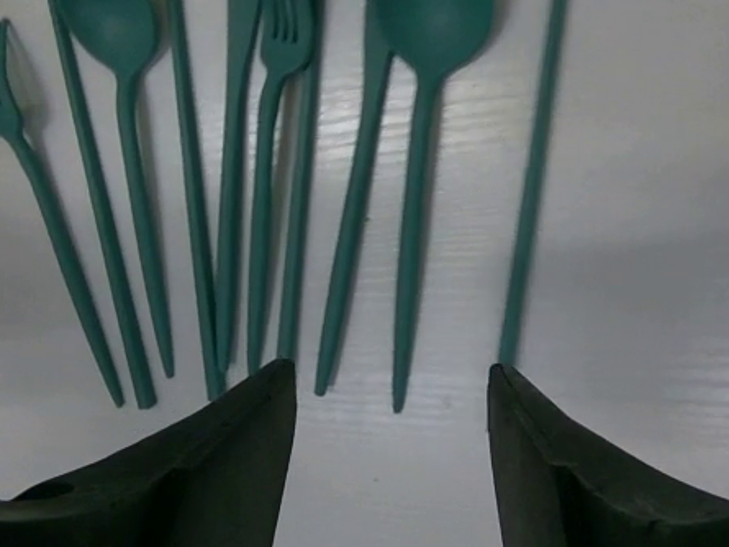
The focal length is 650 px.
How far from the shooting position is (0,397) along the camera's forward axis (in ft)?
1.15

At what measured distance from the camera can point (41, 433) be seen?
13.61 inches

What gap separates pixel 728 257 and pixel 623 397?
62 mm

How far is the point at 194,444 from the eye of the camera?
0.306ft

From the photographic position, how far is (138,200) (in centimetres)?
27.8

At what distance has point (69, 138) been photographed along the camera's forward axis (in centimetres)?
29.0

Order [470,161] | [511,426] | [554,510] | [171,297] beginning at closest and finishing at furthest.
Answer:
[554,510] < [511,426] < [470,161] < [171,297]

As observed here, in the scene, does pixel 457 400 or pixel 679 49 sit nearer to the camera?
pixel 679 49

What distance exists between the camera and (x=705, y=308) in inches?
8.36

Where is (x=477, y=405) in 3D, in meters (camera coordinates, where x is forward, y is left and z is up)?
(0.253, -0.045, -0.053)

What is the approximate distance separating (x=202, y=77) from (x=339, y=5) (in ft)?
0.21

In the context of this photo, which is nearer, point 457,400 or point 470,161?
point 470,161

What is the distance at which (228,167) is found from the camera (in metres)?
0.26

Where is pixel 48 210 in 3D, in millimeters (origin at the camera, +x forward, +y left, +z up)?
(298, 141, 28)

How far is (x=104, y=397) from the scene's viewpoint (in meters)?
0.32

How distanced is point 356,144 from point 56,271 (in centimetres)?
16.5

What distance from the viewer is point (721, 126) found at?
0.647 feet

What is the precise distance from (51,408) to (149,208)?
13.1 cm

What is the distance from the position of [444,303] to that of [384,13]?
0.11 meters

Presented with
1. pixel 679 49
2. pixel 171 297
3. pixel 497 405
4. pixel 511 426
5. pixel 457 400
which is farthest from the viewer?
pixel 171 297

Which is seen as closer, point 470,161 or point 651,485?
point 651,485

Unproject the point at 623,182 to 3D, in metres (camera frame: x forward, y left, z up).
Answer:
(0.212, -0.088, 0.031)

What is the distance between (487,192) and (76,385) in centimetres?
22.7
